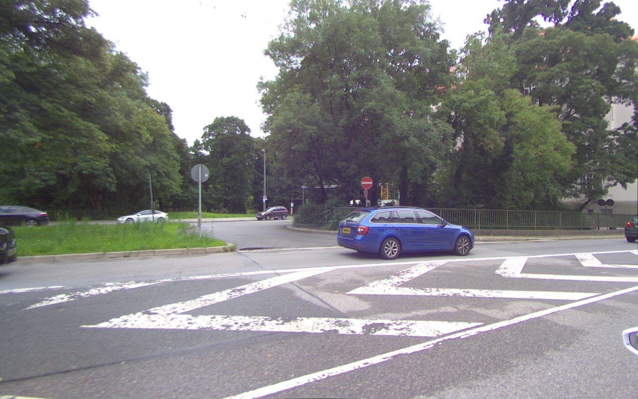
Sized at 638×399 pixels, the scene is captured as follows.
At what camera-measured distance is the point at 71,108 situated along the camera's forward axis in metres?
13.0

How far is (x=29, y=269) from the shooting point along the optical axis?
7.11 m

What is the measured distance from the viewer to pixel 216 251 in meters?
10.1

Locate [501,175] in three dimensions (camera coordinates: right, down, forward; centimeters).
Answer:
(1276, -181, 2312)

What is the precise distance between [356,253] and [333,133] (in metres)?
9.22

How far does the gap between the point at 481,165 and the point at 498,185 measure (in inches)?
72.9

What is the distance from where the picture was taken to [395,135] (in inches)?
687

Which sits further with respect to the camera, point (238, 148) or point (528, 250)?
point (238, 148)

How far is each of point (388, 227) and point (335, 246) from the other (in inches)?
62.5

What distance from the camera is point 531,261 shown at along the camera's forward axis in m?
9.03

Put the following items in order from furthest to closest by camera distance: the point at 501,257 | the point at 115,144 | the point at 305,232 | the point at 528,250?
1. the point at 305,232
2. the point at 115,144
3. the point at 528,250
4. the point at 501,257

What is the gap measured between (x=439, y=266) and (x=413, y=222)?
1910mm

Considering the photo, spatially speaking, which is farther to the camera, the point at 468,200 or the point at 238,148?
the point at 238,148

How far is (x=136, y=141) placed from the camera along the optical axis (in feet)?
48.6

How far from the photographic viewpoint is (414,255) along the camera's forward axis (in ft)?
31.6

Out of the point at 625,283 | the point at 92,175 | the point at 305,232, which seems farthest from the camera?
the point at 92,175

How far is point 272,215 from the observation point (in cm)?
4397

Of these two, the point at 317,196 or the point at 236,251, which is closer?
the point at 236,251

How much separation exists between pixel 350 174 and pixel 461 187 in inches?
363

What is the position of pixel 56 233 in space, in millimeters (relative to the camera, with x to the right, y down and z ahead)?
(-9412, 1076, 11650)

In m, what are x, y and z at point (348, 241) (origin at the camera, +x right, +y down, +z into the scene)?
(0.71, 1.01, 8.75)

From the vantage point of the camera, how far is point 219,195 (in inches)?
2652

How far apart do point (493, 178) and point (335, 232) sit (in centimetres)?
1858
